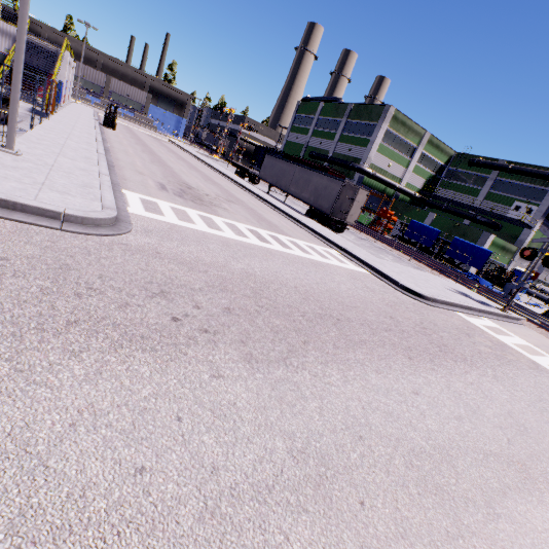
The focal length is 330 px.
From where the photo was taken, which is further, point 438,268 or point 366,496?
point 438,268

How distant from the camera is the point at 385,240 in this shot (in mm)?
31989

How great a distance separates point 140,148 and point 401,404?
28848 mm

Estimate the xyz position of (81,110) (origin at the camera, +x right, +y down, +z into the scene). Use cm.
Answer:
(-2213, -1876, 3949)

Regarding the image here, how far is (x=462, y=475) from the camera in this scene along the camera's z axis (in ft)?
13.8

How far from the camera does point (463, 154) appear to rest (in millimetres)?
50799

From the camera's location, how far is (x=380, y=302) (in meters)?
11.0

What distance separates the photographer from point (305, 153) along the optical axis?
5815 centimetres

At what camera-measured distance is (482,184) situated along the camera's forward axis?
4754 centimetres

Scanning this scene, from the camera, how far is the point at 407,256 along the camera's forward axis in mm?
27325

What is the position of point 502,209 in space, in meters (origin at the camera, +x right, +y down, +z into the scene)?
(31.01, -8.80, 44.57)

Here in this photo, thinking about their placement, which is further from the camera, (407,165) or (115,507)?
(407,165)

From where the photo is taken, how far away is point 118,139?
28.0 meters

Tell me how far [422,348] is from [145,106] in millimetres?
84170

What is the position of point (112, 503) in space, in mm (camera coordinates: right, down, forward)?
(-1221, 1732, 2424)

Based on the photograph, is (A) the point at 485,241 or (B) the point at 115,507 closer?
(B) the point at 115,507

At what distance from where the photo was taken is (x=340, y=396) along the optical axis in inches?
192

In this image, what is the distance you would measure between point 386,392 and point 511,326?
15.3 metres

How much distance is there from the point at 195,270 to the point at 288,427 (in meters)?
4.48

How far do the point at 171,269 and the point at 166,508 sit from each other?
5.01 m

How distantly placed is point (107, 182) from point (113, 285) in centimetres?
673

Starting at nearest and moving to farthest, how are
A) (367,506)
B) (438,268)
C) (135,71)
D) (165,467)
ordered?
1. (165,467)
2. (367,506)
3. (438,268)
4. (135,71)

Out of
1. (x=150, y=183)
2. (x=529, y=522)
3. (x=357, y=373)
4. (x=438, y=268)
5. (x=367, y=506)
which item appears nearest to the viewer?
(x=367, y=506)
